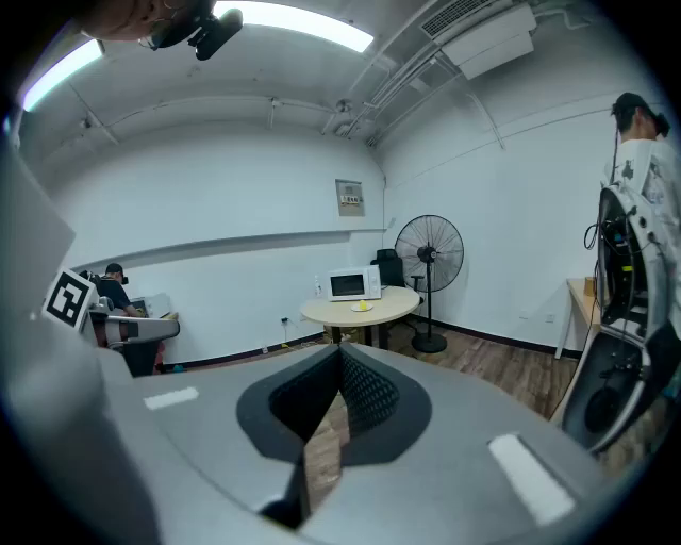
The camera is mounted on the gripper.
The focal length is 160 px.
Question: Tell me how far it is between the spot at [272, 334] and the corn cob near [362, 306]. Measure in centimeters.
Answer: 144.0cm

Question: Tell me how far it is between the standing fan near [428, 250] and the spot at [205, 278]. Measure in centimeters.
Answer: 246.8cm

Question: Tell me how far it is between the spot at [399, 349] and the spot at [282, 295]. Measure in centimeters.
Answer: 154.8cm

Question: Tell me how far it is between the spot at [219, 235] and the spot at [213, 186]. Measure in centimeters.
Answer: 58.5cm

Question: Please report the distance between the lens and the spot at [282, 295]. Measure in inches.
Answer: 76.8in

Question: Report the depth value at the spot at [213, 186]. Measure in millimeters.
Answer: 1426mm

